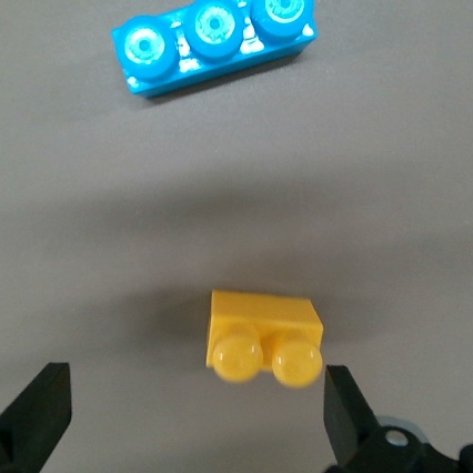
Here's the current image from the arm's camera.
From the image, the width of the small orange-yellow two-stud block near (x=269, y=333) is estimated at 6.1 cm.
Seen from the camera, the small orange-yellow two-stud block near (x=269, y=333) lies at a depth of 23.3 cm.
